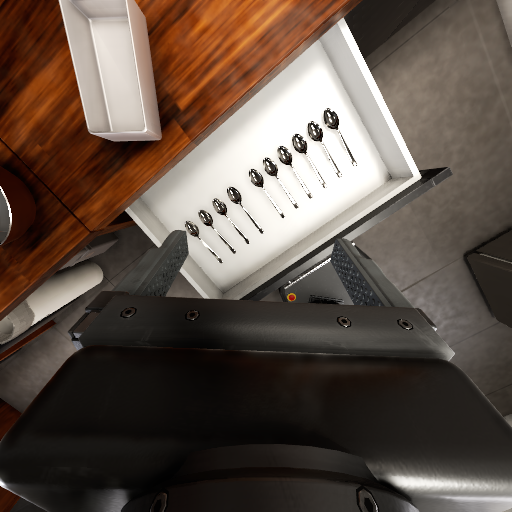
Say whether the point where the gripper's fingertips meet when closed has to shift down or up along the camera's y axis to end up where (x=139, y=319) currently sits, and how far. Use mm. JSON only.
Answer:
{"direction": "down", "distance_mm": 28}

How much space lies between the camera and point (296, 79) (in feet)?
1.462

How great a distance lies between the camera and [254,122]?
470mm

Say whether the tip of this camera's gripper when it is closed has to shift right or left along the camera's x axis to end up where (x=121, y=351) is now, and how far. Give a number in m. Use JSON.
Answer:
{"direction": "left", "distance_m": 0.040}

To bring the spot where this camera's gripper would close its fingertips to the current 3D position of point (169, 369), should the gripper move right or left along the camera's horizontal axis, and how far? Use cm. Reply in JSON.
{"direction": "left", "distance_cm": 2.5}

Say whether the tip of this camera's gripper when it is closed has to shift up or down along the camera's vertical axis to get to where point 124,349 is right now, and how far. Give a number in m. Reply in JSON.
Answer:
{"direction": "down", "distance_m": 0.033}

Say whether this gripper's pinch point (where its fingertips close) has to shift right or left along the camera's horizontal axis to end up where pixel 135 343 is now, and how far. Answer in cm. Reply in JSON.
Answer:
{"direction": "left", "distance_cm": 3.8}

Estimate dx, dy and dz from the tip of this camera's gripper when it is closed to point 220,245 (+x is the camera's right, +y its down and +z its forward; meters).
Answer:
(-0.096, -0.020, 0.392)

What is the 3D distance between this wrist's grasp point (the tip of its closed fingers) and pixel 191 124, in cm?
29.3

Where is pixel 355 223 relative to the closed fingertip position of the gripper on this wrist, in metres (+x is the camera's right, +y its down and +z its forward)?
(0.207, -0.061, 0.288)

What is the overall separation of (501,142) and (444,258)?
664mm

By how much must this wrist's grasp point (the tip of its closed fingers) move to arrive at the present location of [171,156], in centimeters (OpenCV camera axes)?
(-14.6, -15.9, 19.4)

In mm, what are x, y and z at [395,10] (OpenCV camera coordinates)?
(404, -710, 616)

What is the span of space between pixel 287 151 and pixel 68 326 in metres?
1.918

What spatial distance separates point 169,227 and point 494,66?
5.579 feet

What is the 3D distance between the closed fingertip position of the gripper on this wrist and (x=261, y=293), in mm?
328

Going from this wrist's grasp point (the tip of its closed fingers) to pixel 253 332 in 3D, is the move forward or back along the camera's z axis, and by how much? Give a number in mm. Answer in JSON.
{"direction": "back", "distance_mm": 98}

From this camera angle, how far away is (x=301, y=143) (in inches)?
18.84

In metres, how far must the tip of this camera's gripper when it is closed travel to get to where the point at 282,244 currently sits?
0.394

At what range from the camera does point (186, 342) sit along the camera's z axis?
0.201 ft
